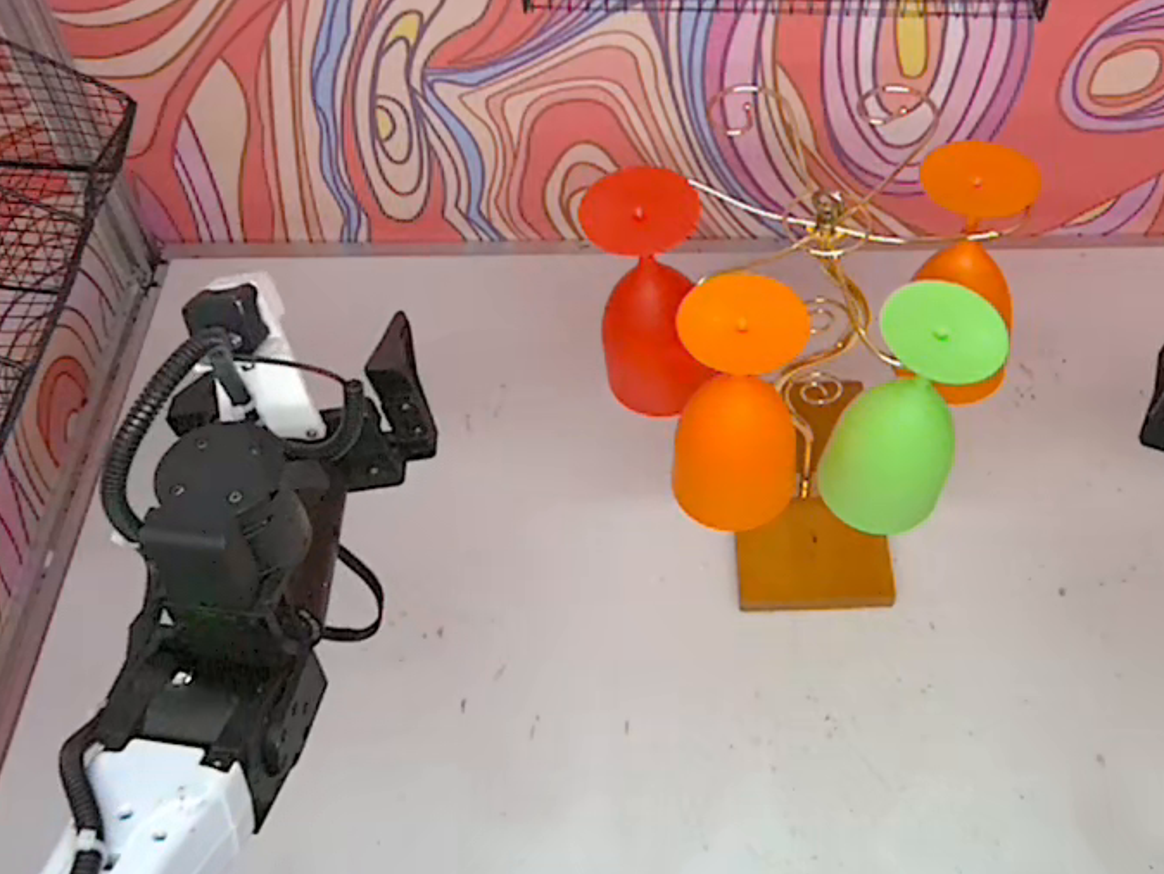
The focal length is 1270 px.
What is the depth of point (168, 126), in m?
1.17
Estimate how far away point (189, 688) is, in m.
0.57
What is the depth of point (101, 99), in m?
0.87
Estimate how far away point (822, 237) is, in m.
0.81
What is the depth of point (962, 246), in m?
0.84
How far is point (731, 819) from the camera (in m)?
0.89
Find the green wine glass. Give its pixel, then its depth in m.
(886, 448), 0.804 m
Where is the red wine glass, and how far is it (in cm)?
(646, 209), 78.7 cm
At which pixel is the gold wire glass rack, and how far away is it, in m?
(805, 562), 1.001 m
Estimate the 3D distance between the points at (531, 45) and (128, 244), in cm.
45.5
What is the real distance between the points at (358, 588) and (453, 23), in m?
0.57
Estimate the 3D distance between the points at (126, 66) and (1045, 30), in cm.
81.5
